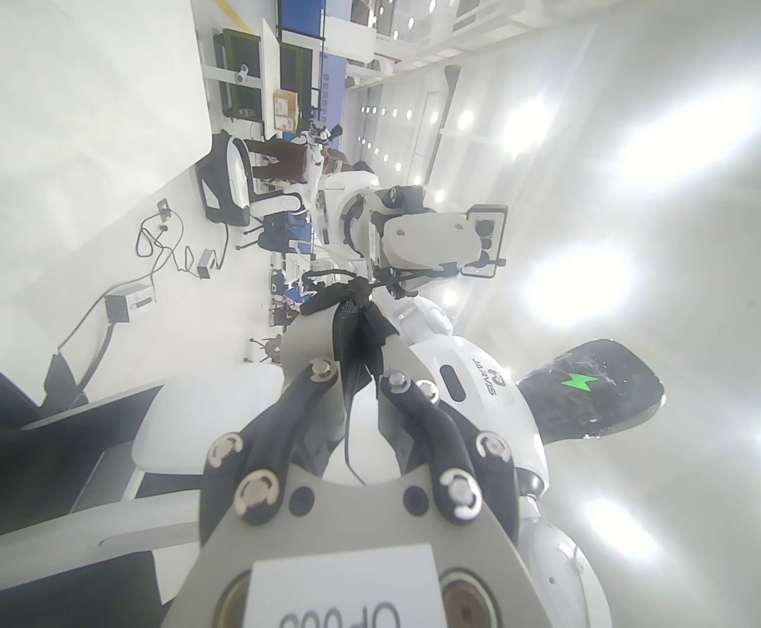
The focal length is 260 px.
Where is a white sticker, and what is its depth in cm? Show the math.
Location: (389, 587)
Endpoints: (250, 586), (439, 586)
Apparent size = 439 - 250 = 189 px
True size ≈ 3.6 cm
Distance = focal length × true size / apparent size = 260 × 3.6 / 189 = 5.0 cm
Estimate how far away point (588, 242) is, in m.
3.453
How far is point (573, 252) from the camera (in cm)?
360.7
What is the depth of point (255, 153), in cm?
271.7
